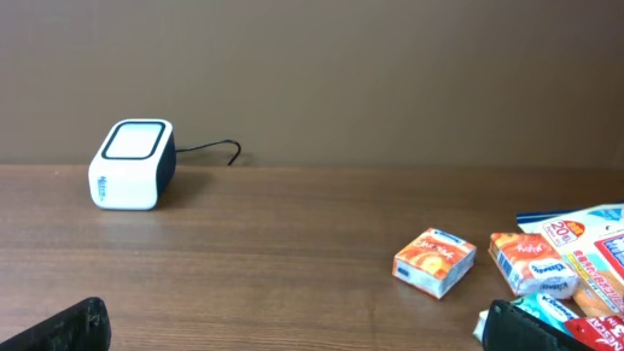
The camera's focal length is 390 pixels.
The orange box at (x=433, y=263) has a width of 5.8 cm.
